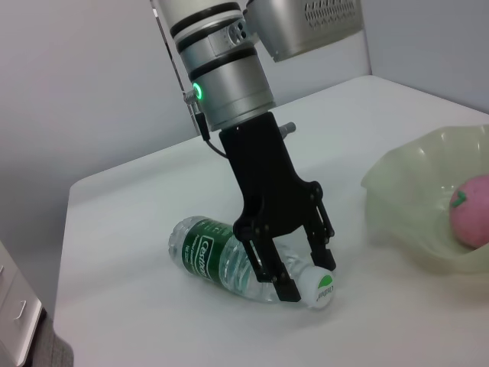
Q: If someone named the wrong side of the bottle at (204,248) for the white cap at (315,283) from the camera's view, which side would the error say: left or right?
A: left
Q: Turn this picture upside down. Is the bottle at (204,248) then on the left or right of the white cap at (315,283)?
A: right
